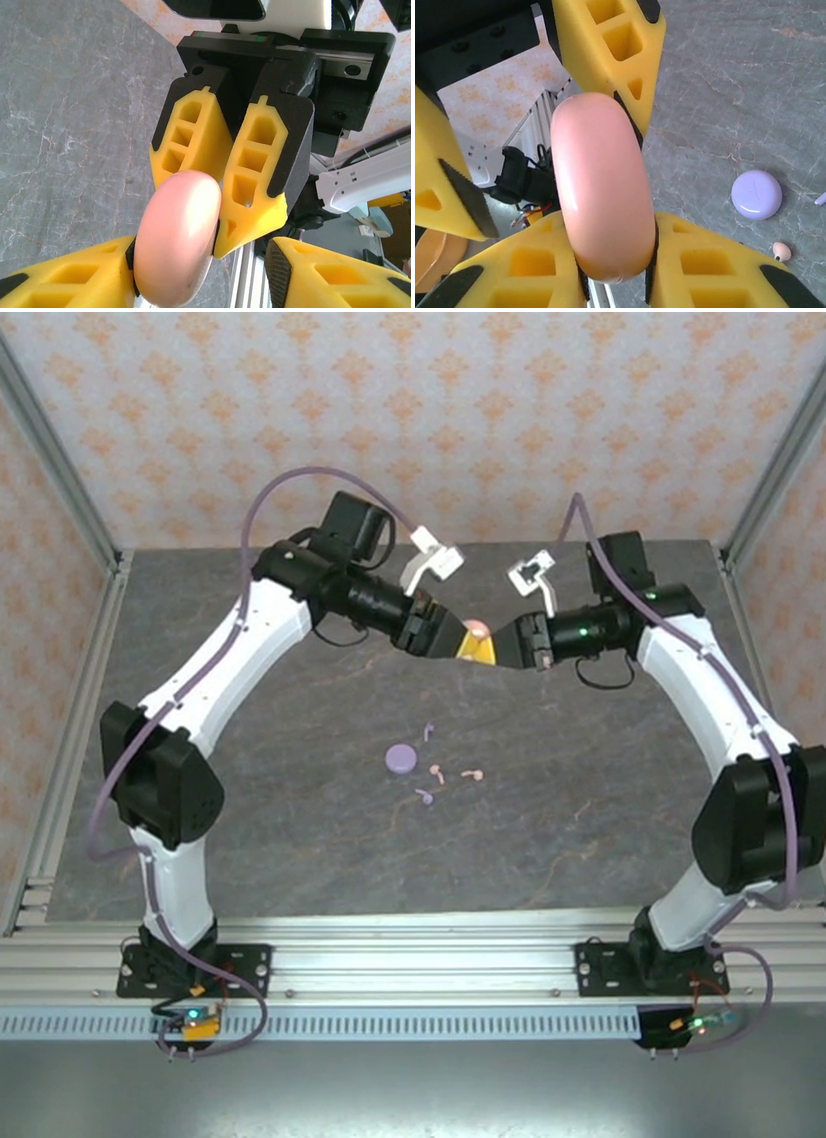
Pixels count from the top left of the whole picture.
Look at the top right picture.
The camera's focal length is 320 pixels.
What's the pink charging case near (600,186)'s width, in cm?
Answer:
1.9 centimetres
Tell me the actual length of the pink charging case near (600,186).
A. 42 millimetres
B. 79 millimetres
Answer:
A
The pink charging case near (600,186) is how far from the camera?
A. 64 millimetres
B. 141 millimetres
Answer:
A
